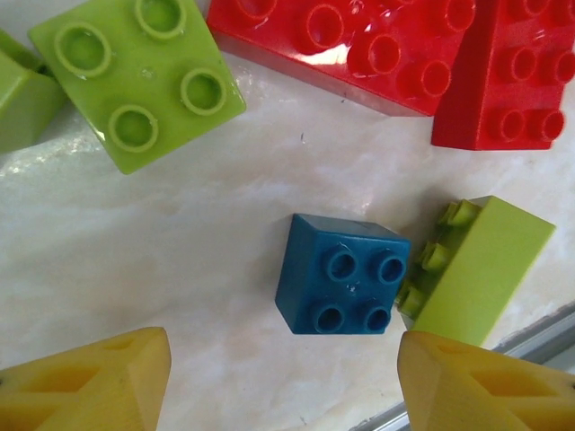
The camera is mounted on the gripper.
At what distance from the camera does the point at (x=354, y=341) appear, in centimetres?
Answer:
13 centimetres from the camera.
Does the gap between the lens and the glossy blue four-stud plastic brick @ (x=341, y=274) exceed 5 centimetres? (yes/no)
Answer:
Yes
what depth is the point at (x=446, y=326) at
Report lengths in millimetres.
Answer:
Close to 108 millimetres.
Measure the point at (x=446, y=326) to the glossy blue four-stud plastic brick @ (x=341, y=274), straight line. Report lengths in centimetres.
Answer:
Best guess: 4 centimetres.
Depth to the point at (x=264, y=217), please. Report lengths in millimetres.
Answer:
Estimated at 109 millimetres.
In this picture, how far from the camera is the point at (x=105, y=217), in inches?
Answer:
The depth is 4 inches.
